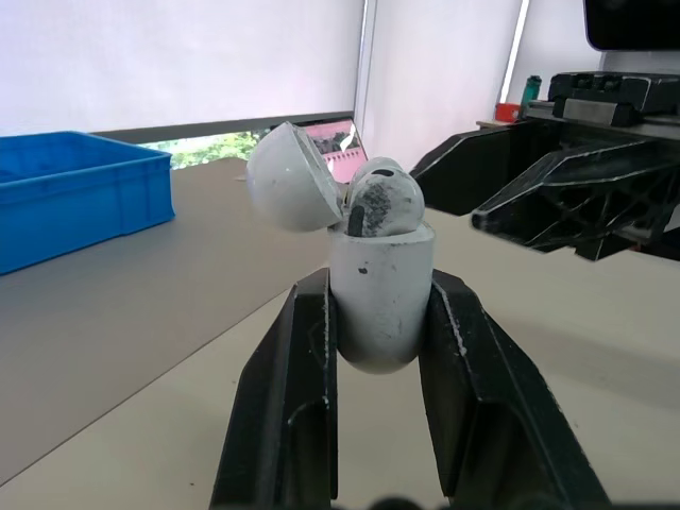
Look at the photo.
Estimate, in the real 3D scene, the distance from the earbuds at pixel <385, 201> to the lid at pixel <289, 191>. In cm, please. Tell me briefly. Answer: My estimate is 1.7 centimetres.
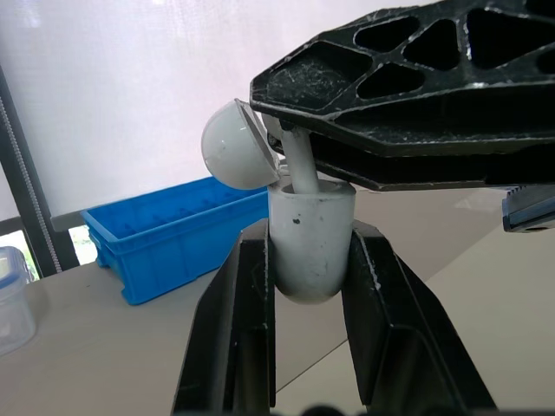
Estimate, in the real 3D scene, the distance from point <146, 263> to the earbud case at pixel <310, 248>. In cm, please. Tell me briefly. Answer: My estimate is 38.1 centimetres.
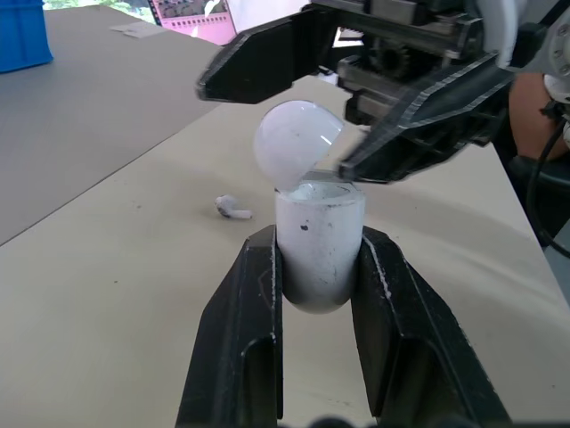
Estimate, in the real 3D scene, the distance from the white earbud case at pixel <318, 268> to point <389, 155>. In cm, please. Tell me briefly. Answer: My estimate is 3.7 centimetres.
